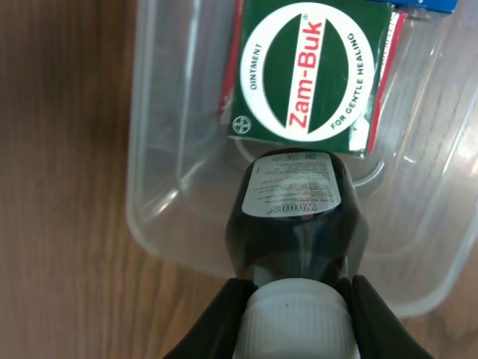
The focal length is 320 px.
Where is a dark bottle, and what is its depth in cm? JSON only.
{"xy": [297, 224], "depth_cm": 9.7}
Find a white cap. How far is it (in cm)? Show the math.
Pixel: (297, 319)
Opposite edges: (241, 318), (350, 318)
Apparent size = 350 − 241 = 109 px
Actual size ≈ 2.6 cm
Distance from the camera = focal length × actual size ÷ apparent size = 320 × 2.6 ÷ 109 = 7.6 cm
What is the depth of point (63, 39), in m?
0.207
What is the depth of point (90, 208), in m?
0.245
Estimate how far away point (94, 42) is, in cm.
20.6
